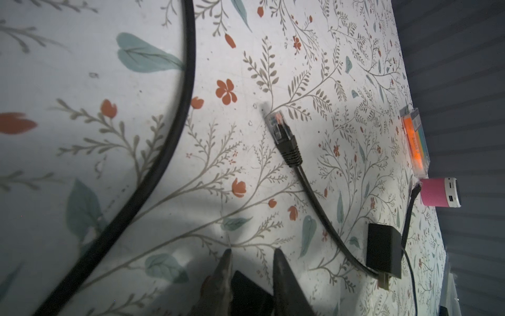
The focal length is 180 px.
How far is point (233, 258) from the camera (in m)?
0.107
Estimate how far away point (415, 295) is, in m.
0.306
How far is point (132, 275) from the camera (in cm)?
7.7
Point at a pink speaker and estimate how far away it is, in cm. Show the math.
Pixel: (440, 190)
Edge pixels: (439, 178), (440, 206)
Apparent size = √((440 − 439)² + (206 − 178)²) = 28 px
True size ≈ 6.0 cm
Depth = focal length × true size ÷ apparent size = 180 × 6.0 ÷ 28 = 38.6 cm
